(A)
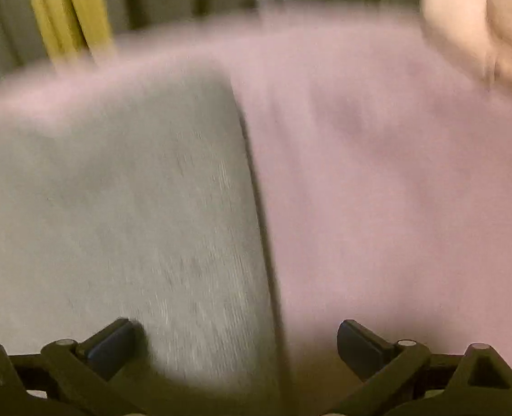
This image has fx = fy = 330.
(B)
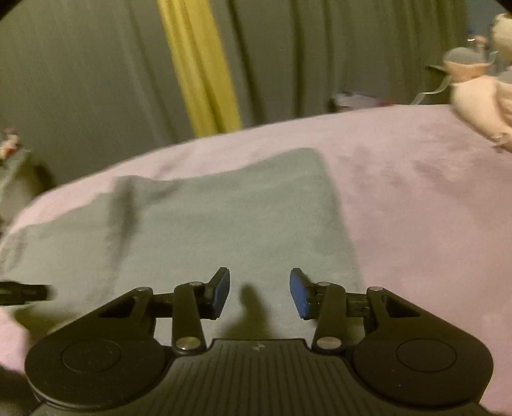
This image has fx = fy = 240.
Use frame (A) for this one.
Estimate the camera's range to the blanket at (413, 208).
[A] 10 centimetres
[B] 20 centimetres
B
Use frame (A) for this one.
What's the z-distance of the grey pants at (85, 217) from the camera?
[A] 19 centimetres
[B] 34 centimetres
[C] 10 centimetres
A
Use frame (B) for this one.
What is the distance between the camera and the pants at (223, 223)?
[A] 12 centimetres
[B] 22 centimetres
B
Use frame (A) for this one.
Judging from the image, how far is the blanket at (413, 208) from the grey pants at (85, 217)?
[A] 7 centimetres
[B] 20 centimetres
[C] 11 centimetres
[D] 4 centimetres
B
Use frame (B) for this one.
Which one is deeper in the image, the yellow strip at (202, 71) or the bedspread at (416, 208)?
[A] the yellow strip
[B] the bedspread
A
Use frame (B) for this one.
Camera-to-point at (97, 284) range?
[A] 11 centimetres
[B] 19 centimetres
B
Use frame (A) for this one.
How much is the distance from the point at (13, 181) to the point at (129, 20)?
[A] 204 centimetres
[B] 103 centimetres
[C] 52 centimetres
B
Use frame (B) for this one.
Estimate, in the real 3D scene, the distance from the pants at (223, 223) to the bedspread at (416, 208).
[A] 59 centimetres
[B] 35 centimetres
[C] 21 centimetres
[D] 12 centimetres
C
